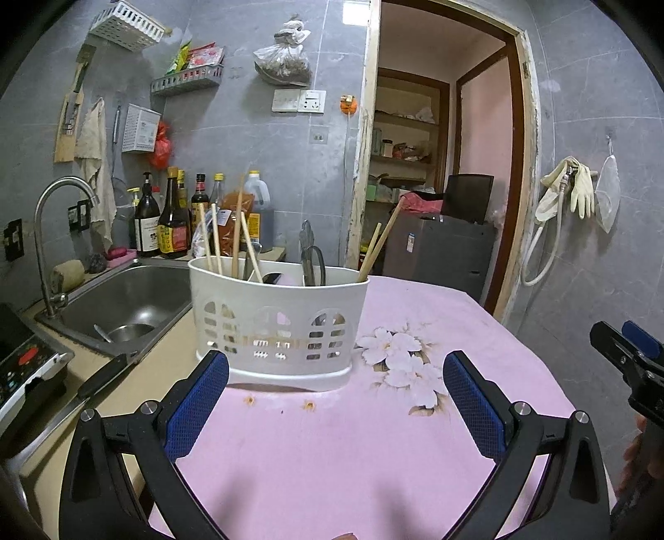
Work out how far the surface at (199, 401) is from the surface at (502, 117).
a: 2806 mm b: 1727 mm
b: 1727 mm

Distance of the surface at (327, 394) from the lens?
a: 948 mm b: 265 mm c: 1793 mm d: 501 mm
b: 265 mm

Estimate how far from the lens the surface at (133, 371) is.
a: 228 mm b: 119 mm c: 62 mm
a: 228 mm

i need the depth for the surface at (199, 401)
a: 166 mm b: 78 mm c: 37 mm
b: 78 mm

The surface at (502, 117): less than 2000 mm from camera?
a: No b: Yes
b: Yes

